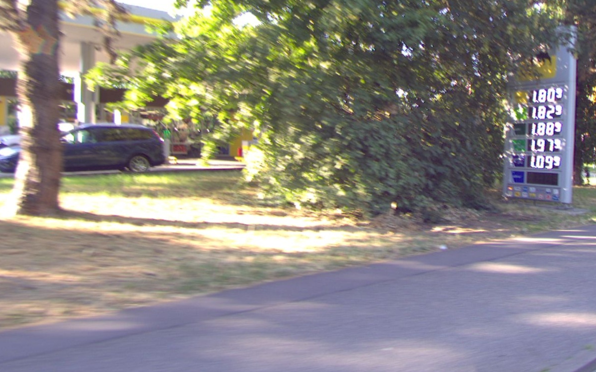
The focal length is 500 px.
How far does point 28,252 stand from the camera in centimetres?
636

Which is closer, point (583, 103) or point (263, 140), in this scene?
point (263, 140)

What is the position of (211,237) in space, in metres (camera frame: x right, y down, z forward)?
(-1.24, 0.71, 7.51)

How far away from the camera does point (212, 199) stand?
35.1ft

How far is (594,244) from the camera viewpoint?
7199 mm

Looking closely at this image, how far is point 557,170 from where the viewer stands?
1112 cm

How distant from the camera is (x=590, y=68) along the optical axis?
13.3m

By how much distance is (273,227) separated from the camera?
8396 millimetres

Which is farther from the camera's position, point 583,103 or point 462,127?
point 583,103

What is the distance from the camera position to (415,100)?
32.5 feet

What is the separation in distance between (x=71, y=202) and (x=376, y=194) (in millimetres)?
5551

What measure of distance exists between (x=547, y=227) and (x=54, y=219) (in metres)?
8.19

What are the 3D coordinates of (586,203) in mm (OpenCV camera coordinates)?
(7037, 425, 11491)

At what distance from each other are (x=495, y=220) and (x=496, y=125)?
15.4 feet

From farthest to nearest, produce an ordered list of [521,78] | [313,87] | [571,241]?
[521,78]
[313,87]
[571,241]

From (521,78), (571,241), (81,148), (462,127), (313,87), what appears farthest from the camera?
(81,148)

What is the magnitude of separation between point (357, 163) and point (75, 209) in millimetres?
4955

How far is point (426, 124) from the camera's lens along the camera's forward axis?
1000 centimetres

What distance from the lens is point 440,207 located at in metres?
9.35

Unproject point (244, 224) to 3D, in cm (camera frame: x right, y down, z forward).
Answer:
(-84, 60, 827)

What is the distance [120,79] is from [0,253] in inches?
219

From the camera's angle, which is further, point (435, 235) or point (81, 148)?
point (81, 148)

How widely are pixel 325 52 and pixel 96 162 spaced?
8885mm
